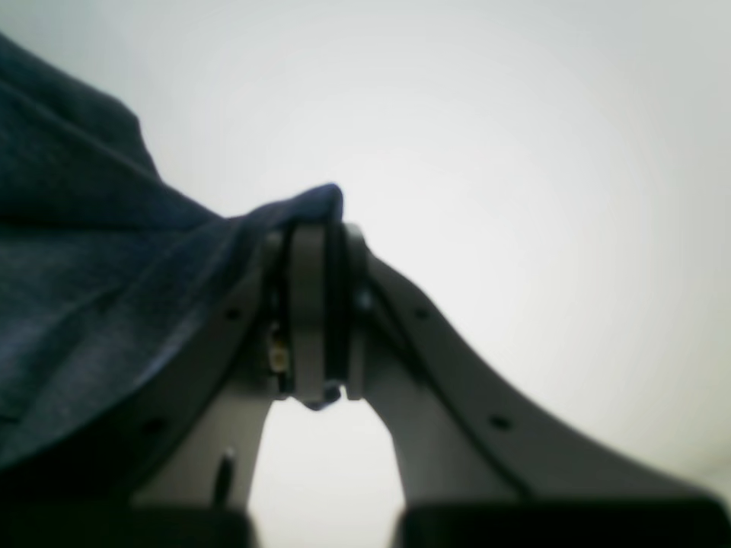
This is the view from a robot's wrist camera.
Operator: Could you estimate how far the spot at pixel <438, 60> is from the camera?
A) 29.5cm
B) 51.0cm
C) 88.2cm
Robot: B)
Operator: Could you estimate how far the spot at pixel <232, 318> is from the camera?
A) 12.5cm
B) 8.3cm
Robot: B)
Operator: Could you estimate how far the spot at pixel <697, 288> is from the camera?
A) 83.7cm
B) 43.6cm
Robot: A)
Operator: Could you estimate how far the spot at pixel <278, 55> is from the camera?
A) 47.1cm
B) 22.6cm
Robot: A)
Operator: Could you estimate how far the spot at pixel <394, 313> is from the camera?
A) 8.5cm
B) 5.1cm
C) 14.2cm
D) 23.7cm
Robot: A)
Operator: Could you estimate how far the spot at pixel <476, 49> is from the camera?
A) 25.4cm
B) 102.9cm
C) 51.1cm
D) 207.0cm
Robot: C)
